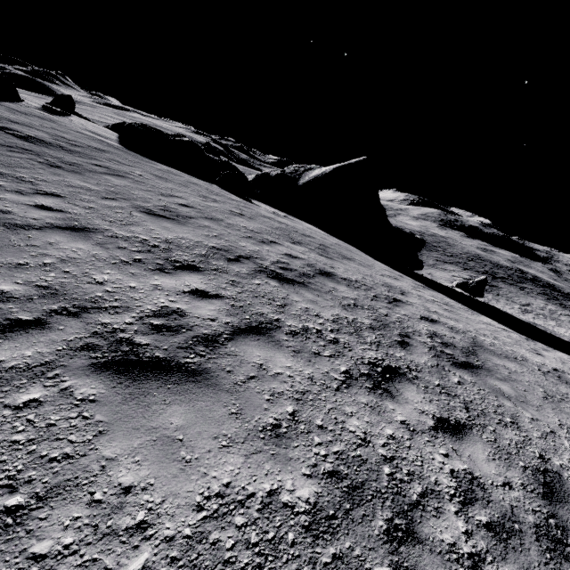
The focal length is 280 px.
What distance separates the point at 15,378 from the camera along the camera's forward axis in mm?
2512

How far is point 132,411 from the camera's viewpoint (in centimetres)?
258

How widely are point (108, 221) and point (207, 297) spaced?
3.45 metres

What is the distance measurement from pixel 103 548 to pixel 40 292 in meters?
3.10

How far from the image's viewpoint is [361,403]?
366 cm

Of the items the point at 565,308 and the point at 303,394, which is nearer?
the point at 303,394

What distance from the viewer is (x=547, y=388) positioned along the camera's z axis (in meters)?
5.94

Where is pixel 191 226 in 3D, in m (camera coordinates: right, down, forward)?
(-2.58, -1.60, 7.84)

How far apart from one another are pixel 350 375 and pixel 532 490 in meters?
2.30

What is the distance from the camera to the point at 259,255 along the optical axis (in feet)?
25.1

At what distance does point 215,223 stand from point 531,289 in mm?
61583

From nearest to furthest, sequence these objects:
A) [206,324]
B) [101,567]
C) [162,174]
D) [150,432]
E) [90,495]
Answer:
[101,567] < [90,495] < [150,432] < [206,324] < [162,174]

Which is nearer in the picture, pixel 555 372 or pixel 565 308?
pixel 555 372

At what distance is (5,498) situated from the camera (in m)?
1.81

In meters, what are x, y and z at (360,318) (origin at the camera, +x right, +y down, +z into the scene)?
(1.62, 0.72, 6.12)

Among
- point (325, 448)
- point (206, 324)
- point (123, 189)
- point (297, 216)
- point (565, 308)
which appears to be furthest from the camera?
point (565, 308)

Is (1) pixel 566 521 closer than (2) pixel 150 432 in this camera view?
No

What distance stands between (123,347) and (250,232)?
21.3ft

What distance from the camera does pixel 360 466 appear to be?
2.80 metres

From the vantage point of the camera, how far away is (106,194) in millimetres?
7992

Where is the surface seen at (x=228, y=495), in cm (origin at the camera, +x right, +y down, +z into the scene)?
(-44, 163, 221)

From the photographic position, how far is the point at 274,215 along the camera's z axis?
14.9m

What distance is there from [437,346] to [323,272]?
3.47m
